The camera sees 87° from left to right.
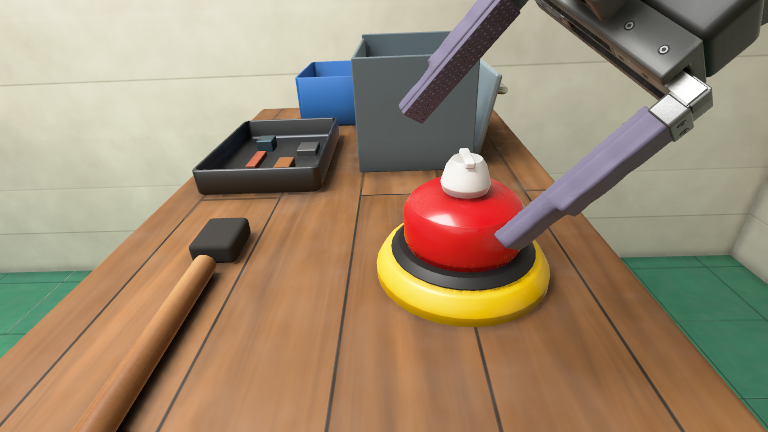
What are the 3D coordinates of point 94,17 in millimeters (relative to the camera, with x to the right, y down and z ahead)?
(-928, -636, 1293)

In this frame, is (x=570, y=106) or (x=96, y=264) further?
(x=96, y=264)

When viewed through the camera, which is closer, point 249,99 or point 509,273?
point 509,273

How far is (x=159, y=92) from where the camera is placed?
1.41 m

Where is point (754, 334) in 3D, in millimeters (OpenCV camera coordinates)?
(1221, 390, 1328)

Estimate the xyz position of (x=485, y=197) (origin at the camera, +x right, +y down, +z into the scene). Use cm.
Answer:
(7.9, -1.4, 31.5)

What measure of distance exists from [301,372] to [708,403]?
249 millimetres

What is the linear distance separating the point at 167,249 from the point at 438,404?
311 millimetres

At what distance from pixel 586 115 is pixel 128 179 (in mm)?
1732

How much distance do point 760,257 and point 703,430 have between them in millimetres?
1857

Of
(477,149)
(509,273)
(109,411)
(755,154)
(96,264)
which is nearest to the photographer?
(109,411)

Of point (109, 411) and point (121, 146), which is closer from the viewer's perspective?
point (109, 411)

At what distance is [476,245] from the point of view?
0.962 feet

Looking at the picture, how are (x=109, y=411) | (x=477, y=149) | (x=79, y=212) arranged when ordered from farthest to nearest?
(x=79, y=212)
(x=477, y=149)
(x=109, y=411)

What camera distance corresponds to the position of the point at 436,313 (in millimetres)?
301

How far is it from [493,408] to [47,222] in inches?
80.76

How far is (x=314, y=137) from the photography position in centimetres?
69.0

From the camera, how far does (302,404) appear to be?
249 millimetres

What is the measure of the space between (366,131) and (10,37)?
152.1 cm

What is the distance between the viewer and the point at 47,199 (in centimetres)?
162.2

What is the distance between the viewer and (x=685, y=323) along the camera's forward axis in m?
1.38

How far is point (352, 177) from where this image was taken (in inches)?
21.52

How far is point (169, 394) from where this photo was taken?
25.9cm
